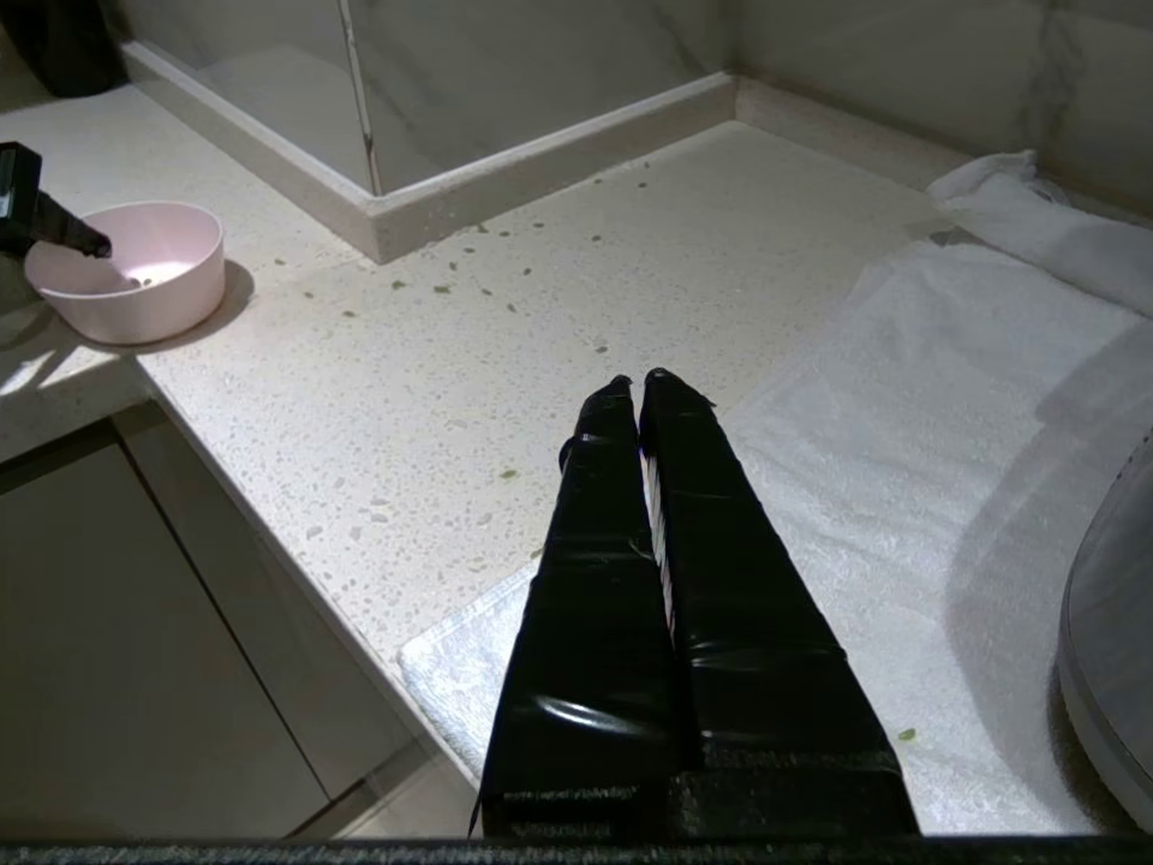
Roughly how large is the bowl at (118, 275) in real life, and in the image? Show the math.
Physical span ≈ 11.8 cm
Edge pixels: (35, 287), (222, 261)
Span in the image = √((222 - 35)² + (287 - 261)²) = 189 px
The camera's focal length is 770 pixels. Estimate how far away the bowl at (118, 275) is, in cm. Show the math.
Depth = focal length · physical span / span in the image = 770 · 11.8 / 189 = 48.1 cm
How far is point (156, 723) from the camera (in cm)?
71.9
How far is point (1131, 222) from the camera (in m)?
0.561
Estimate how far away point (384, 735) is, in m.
1.012
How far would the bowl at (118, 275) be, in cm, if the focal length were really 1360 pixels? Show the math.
Depth = focal length · physical span / span in the image = 1360 · 11.8 / 189 = 84.9 cm
